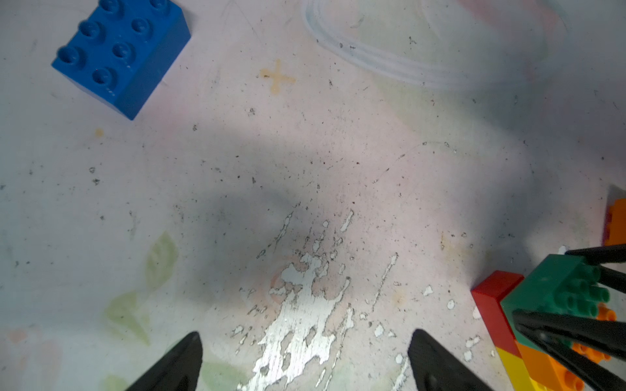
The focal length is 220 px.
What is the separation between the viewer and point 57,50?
107 mm

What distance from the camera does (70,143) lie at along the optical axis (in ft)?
0.41

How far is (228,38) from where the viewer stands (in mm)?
149

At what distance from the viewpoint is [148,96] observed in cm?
13.6

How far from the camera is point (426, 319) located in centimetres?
16.6

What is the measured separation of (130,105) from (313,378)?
0.19 metres

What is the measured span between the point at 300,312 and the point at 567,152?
0.28 m

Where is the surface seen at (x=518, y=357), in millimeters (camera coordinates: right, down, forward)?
(154, 100, 158)

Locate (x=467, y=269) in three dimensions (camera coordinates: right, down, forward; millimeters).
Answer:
(129, 46, 176)

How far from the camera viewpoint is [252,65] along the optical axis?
15.1 centimetres

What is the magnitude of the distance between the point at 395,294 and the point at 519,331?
0.264 feet

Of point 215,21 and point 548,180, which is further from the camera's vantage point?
point 548,180

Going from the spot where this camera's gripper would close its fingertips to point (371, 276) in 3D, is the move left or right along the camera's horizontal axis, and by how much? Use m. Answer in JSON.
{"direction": "right", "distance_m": 0.047}

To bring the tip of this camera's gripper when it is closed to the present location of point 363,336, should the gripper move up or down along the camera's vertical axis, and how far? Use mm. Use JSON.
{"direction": "down", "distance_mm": 34}

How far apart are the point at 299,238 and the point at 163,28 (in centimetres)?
13.9

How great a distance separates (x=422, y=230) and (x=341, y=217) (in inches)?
2.62

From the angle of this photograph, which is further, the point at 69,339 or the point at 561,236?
the point at 561,236

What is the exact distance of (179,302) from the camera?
133 millimetres

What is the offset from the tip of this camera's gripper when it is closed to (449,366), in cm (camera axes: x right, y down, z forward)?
(4.7, -0.3, -2.4)

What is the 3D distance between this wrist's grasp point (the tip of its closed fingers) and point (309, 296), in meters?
0.05

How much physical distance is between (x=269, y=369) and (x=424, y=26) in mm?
270

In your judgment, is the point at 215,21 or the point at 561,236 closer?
the point at 215,21

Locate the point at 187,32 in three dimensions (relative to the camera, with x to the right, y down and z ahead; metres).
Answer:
(-0.074, -0.104, 0.138)

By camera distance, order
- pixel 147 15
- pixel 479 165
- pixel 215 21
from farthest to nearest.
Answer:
pixel 479 165
pixel 215 21
pixel 147 15

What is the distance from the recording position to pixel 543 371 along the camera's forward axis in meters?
0.14

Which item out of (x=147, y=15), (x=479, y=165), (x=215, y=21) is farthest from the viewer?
(x=479, y=165)

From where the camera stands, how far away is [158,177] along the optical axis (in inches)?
5.31
